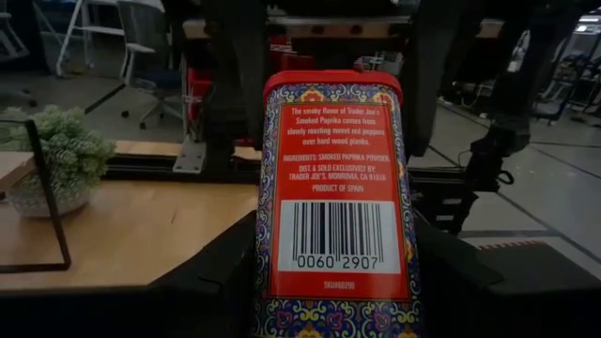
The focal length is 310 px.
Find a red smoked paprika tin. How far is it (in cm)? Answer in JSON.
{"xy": [336, 282], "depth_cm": 7.5}
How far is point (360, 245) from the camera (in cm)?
7.8
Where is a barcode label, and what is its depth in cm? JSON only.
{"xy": [339, 234], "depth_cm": 7.9}
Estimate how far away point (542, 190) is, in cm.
280.5
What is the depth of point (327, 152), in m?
0.09
